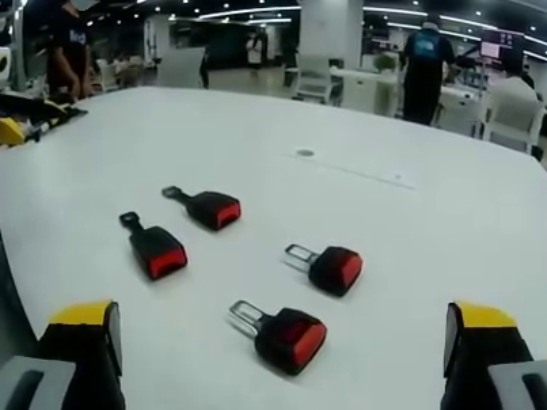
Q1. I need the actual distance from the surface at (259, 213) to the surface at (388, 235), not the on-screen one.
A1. Approx. 19.2 centimetres

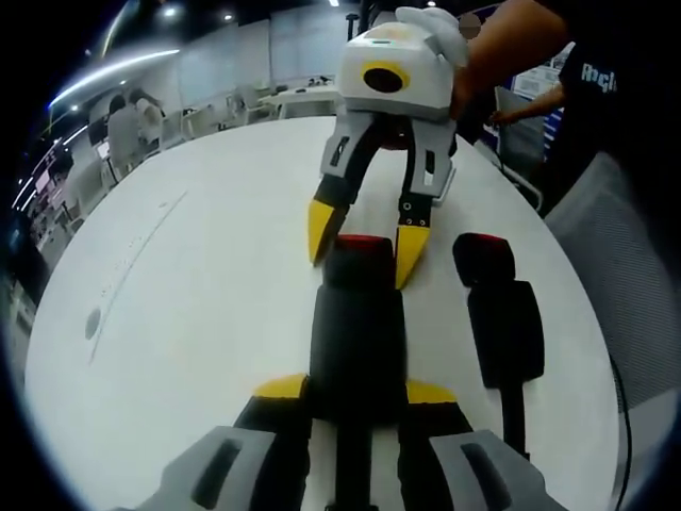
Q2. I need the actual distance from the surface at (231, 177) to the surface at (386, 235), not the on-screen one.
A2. Approx. 27.0 centimetres

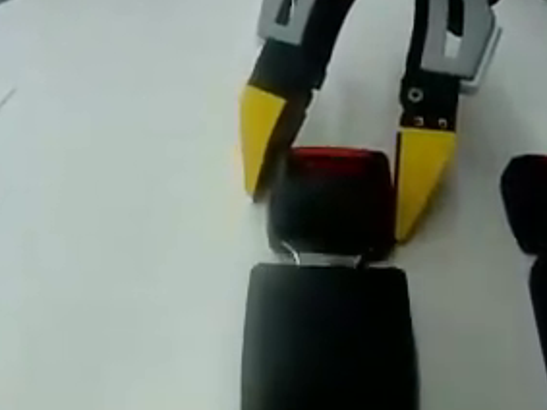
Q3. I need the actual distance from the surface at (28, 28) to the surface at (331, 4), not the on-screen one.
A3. Approx. 48.7 centimetres

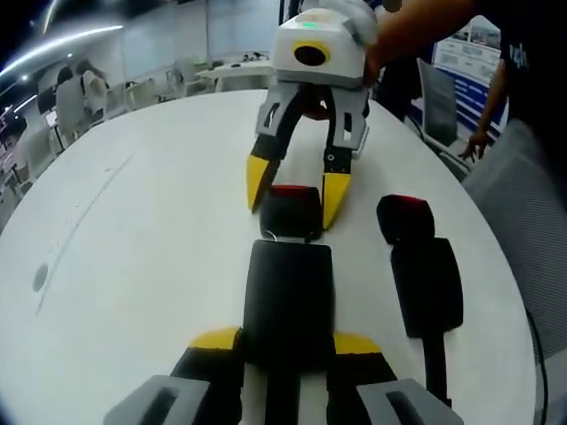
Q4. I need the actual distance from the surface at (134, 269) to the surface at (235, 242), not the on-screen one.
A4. Approx. 9.7 centimetres

